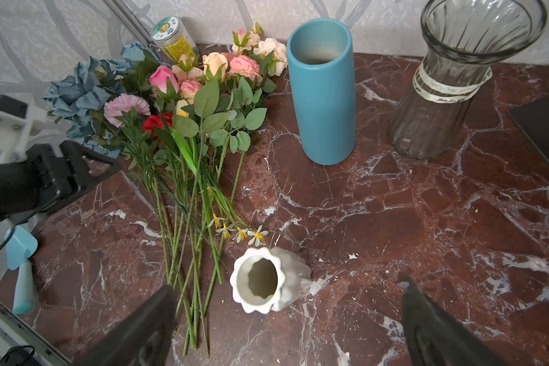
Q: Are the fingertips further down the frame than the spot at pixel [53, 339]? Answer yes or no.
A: No.
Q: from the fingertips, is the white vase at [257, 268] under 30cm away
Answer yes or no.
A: Yes.
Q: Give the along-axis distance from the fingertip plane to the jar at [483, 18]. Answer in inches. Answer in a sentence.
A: Along the gripper's pointing direction, the jar at [483, 18] lies ahead of the fingertips by 8.7in.
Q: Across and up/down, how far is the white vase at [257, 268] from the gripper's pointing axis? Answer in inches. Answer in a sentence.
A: To line the gripper up with the white vase at [257, 268] in its own frame, it should move 1.3in to the left and 4.2in down.
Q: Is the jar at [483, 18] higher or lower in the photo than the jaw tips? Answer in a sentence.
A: The jar at [483, 18] is higher in the photo.
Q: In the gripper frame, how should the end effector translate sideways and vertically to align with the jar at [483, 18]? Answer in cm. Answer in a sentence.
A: In the gripper's own frame, pointing the fingers straight at the jar at [483, 18] calls for a shift of 20.8cm to the right and 11.2cm up.
